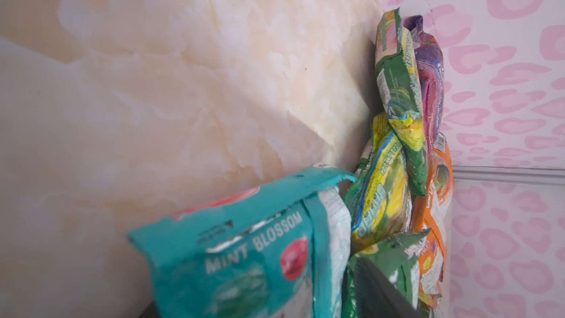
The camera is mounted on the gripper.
* **the teal packet located at (242, 254) L/R of the fingertips:** left
* **wrist-cam vertical offset from the gripper axis to the teal packet located at (242, 254) (centimeters; use signs: + is down):** -2.9
